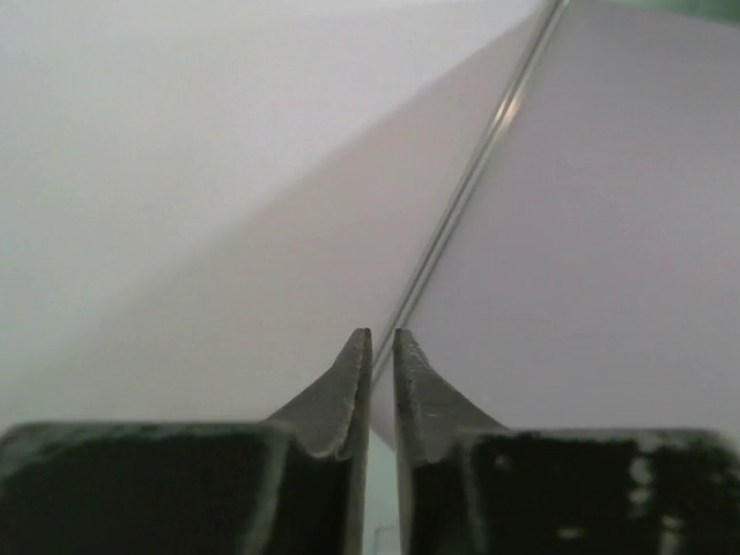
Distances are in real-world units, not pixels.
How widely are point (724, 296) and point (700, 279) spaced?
0.04 meters

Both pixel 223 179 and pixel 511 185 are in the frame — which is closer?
pixel 223 179

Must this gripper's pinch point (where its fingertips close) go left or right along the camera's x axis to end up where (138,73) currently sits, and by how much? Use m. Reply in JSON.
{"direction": "left", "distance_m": 0.232}

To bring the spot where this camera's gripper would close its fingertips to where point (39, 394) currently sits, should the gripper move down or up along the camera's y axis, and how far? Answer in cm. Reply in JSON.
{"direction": "down", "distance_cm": 11.9}

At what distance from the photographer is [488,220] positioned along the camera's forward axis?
0.97 m

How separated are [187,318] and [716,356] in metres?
0.77

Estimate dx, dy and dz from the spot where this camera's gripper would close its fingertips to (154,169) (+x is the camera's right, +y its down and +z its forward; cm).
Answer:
(-24.0, -13.7, 40.6)

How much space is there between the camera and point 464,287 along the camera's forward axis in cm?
99.0

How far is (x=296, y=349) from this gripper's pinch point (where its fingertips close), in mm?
750

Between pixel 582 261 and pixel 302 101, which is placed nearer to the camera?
pixel 302 101

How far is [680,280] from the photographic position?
30.02 inches

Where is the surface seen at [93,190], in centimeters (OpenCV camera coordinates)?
(-28.5, -9.0, 52.2)

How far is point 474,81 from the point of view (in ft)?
2.84

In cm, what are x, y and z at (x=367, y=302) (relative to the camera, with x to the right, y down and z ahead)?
(-0.4, 4.8, 96.4)

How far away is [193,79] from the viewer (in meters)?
0.54

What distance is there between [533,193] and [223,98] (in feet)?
1.94

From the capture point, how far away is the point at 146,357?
2.194 ft

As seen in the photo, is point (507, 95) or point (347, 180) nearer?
point (347, 180)

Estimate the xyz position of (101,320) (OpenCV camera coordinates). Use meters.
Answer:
(-0.317, 0.051, 0.599)

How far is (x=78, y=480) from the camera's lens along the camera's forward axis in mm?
34

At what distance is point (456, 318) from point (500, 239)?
0.586 ft

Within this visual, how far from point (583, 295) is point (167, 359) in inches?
26.52

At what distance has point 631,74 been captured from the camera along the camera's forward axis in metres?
0.83

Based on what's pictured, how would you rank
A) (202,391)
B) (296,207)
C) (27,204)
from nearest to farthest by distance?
1. (27,204)
2. (296,207)
3. (202,391)

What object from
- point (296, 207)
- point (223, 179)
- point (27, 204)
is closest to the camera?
point (27, 204)

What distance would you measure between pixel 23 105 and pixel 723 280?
90.2 centimetres

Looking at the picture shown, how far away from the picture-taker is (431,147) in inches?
34.38
